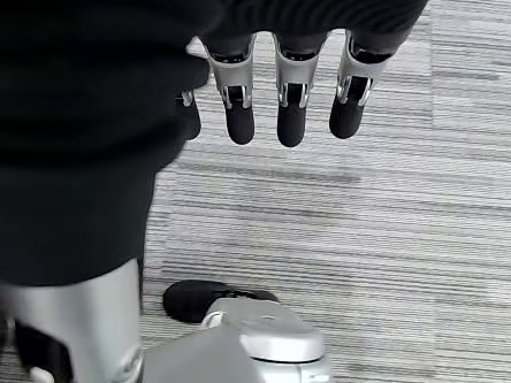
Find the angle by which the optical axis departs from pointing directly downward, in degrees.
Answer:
17 degrees
